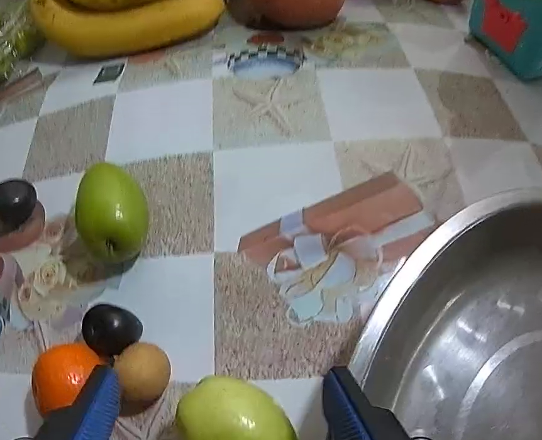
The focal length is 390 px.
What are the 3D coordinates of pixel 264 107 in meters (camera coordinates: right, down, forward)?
(-0.003, -0.068, 0.226)

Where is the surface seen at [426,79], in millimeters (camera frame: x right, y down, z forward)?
(106, -96, 233)

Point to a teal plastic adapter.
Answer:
[528,24]

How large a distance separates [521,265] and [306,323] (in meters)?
0.116

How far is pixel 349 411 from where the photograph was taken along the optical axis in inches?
3.59

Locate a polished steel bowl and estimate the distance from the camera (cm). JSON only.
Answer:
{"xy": [534, 281], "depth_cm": 16.5}

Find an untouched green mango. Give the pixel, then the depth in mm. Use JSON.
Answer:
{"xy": [239, 435], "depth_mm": 115}

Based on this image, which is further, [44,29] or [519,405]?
[44,29]

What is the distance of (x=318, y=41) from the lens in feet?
0.842

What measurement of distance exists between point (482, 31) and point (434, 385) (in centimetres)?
26.3

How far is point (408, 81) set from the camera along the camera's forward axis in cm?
23.3

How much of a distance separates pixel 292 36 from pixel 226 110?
89mm

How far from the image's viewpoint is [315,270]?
178 mm

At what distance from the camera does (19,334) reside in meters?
0.170

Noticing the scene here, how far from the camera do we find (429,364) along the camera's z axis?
0.152 meters

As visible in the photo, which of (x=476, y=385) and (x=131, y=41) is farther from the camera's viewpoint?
(x=131, y=41)

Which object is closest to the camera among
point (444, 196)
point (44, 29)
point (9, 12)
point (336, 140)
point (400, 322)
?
point (400, 322)

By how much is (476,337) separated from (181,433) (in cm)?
13.7

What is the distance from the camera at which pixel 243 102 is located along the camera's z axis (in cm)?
22.9

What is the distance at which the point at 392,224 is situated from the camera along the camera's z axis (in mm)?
186
